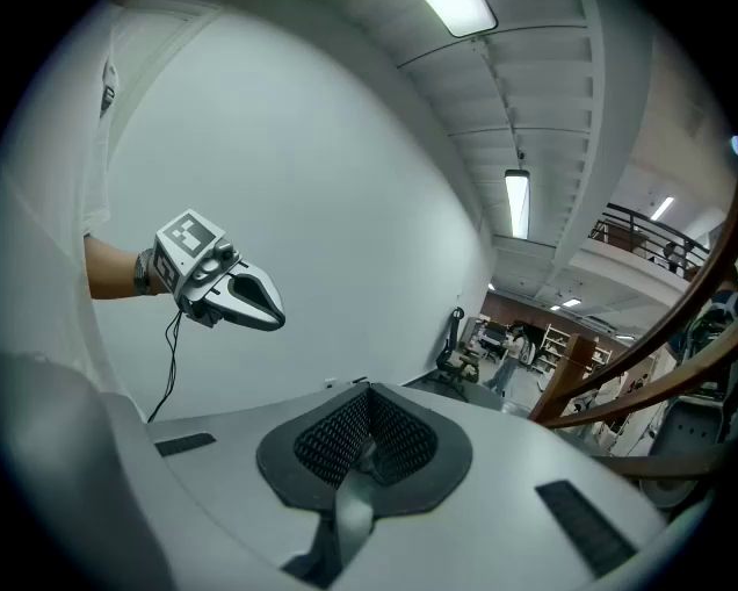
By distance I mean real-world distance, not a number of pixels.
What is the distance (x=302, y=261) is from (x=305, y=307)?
22.8 centimetres

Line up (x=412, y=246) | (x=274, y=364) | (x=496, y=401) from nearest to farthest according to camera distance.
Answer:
(x=274, y=364), (x=412, y=246), (x=496, y=401)

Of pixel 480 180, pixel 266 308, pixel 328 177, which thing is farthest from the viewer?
pixel 480 180

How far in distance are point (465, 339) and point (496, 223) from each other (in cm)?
209.1

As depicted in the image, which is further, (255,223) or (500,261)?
(500,261)

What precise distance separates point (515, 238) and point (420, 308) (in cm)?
246.6

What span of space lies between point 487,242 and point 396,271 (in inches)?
92.40

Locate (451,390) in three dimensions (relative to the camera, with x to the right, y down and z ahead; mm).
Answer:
(1199, 1377, 2210)

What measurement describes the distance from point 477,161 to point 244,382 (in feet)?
8.20

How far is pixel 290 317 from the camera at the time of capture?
31.82 inches

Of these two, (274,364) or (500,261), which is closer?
(274,364)

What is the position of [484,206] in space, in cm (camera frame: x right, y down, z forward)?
(158.2, -123.3, 200.0)

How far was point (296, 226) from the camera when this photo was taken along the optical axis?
0.70 metres

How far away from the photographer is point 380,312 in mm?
1239

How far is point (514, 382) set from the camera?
339.2 centimetres

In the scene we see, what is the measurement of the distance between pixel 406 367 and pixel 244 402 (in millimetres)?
1576

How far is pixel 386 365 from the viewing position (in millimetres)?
1541

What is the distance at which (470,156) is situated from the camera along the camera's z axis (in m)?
1.28

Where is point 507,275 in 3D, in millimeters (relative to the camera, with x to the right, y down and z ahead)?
(4265, -617, 4551)

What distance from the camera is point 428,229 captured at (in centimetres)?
132.5

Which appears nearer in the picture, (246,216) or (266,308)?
(266,308)

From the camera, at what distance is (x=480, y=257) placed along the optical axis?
2456 mm

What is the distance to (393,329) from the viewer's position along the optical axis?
4.659 ft
